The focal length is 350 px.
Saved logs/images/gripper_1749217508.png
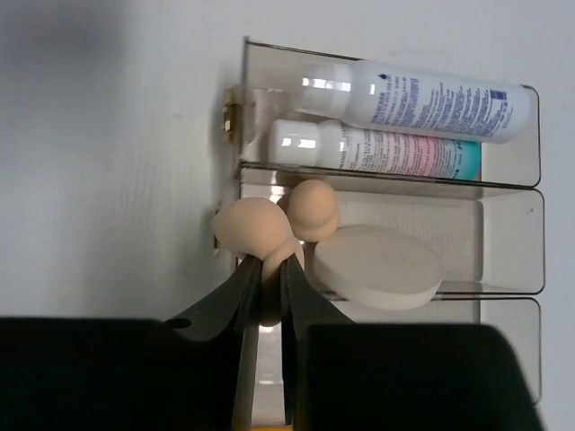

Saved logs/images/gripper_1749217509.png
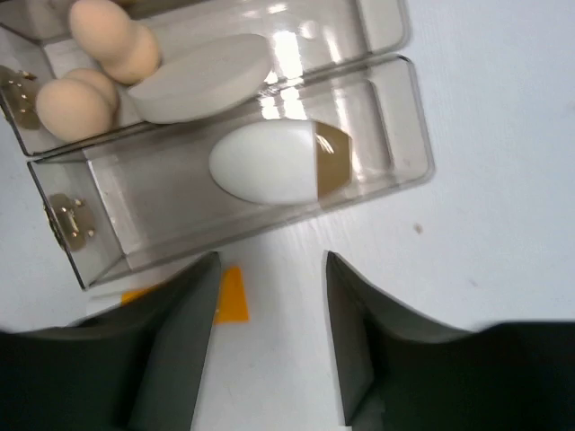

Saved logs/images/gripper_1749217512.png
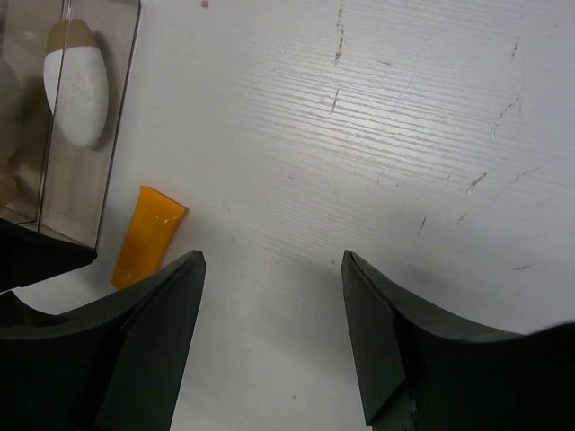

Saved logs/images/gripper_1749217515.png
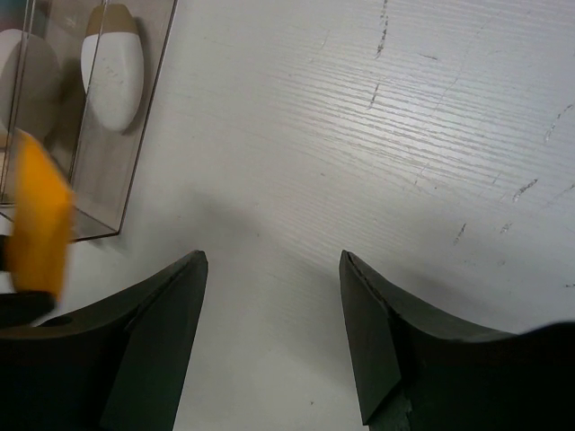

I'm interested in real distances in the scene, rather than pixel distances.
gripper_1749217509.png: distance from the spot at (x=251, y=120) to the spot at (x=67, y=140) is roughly 0.12 meters
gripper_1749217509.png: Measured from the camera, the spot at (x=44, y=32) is 0.22 meters away.
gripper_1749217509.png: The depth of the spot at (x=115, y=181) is 0.26 meters.
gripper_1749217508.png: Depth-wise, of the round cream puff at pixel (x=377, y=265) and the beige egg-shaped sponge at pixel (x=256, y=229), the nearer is the beige egg-shaped sponge.
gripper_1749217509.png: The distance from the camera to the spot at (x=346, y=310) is 0.10 meters.
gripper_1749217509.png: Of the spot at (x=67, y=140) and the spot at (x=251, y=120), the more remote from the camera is the spot at (x=251, y=120).
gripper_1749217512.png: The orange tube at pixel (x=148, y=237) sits 0.29 meters from the camera.
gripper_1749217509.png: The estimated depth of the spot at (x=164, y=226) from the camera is 0.27 meters.
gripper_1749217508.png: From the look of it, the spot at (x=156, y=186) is 0.26 meters from the camera.
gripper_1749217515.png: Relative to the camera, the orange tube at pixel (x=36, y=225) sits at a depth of 0.16 meters.
